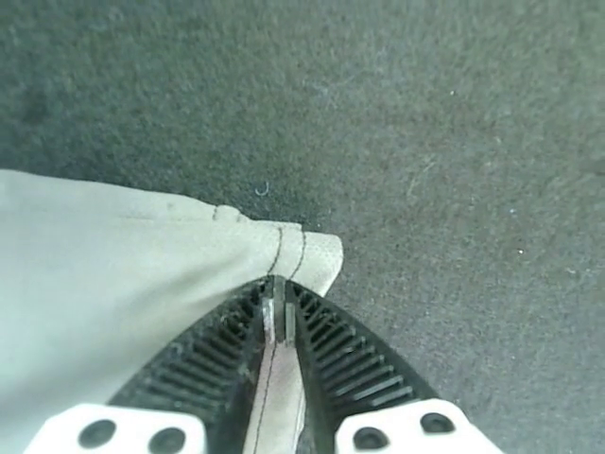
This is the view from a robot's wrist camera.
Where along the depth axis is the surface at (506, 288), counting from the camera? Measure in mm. 143 mm.
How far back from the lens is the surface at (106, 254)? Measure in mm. 130 mm.
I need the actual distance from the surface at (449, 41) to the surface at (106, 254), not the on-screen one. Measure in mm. 117 mm.
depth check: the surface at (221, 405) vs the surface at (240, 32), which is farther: The surface at (240, 32).
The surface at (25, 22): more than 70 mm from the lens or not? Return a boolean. True
